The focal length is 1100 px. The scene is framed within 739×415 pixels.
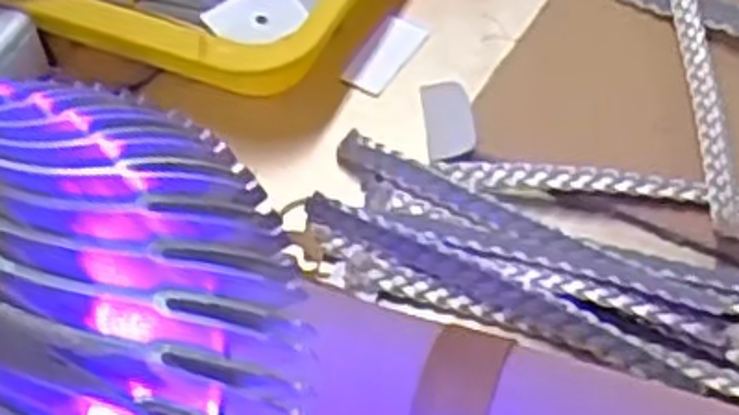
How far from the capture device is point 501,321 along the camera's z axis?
448mm

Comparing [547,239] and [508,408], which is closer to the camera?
[508,408]

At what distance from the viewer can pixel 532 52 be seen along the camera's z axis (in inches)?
21.53

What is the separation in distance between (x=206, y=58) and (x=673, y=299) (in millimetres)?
227

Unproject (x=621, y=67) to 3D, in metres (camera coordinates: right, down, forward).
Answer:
(0.121, -0.068, 0.535)

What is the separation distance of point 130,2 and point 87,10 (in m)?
0.02

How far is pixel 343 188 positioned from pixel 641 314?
16.3 centimetres

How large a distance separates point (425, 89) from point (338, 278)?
0.12 meters

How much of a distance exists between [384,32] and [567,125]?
0.11m

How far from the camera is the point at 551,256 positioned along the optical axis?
1.493 feet

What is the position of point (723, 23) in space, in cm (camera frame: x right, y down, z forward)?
(17.3, -9.0, 54.3)

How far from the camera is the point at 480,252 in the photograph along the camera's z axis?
0.46 metres

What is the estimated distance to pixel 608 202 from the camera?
1.578 feet

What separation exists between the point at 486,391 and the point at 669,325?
0.520 ft

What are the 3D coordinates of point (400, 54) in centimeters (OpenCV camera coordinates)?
(1.6, -7.7, 55.5)

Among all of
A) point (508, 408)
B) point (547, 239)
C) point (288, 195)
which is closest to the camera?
point (508, 408)

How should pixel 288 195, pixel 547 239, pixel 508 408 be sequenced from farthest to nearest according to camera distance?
pixel 288 195, pixel 547 239, pixel 508 408

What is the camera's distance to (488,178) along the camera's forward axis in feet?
1.61

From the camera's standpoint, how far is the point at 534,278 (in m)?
0.45

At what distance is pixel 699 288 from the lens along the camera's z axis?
45.0cm

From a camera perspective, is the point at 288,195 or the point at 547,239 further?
the point at 288,195

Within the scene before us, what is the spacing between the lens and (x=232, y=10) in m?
0.55
